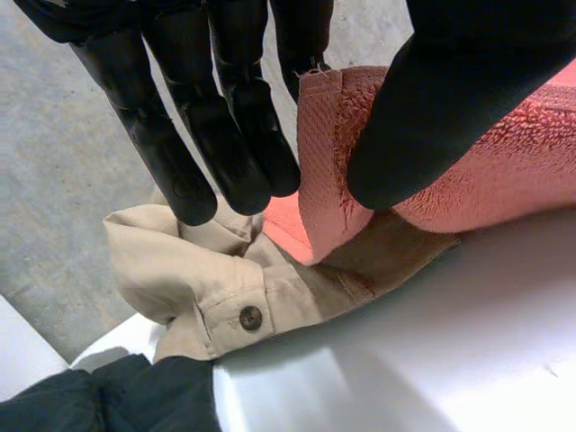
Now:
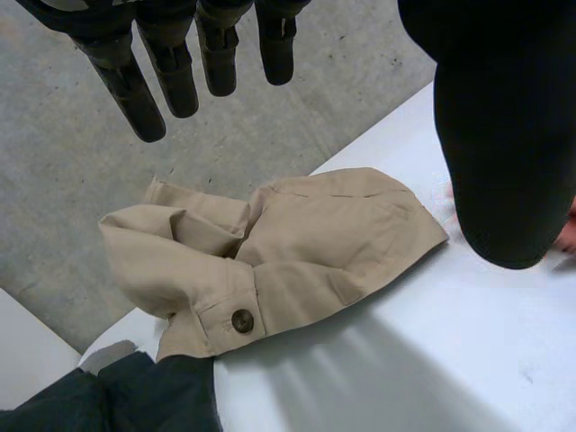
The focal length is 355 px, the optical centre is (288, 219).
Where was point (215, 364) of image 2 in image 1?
[215, 368]
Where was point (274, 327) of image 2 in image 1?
[283, 324]
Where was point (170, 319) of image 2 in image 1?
[168, 324]
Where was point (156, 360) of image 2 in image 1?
[153, 361]
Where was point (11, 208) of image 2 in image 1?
[14, 207]
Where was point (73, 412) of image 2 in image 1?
[66, 404]
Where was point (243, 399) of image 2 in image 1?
[245, 400]
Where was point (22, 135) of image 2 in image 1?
[34, 135]
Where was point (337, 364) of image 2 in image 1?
[348, 363]
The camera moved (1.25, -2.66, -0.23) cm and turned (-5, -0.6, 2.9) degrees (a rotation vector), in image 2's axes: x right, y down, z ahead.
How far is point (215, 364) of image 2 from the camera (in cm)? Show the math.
In image 1: (215, 368)
Lens distortion: small
Corrected for the turn = (215, 368) rotated by (5, 0.6, -2.9) degrees = (228, 336)
Shift in y = 336 − 364 = -28 px
Pixels from centre = 336 − 219 = 117 px
Depth = (focal length × move down − pixels from centre × move ahead) / shift = (355 × (-2.66) − 117 × (-0.23)) / (-28) = (-944.3 − (-26.91)) / (-28) = -917.39 / (-28) = 32.8 cm
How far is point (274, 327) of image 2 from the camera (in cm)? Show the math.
In image 1: (283, 324)
Lens distortion: small
Corrected for the turn = (283, 324) rotated by (5, 0.6, -2.9) degrees = (291, 291)
Shift in y = 291 − 327 = -36 px
Pixels from centre = 291 − 219 = 72 px
Depth = (focal length × move down − pixels from centre × move ahead) / shift = (355 × (-2.66) − 72 × (-0.23)) / (-36) = (-944.3 − (-16.56)) / (-36) = -927.74 / (-36) = 25.8 cm
